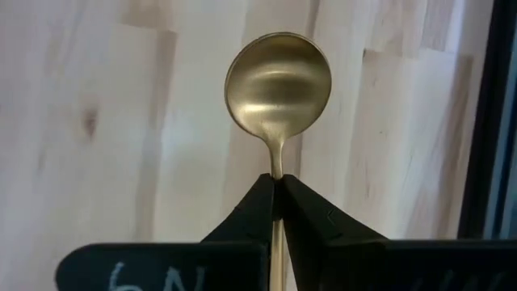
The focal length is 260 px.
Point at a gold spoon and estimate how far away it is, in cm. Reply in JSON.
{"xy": [279, 83], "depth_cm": 9.7}
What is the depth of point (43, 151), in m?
0.17
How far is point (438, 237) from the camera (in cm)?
20.3
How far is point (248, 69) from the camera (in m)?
0.09
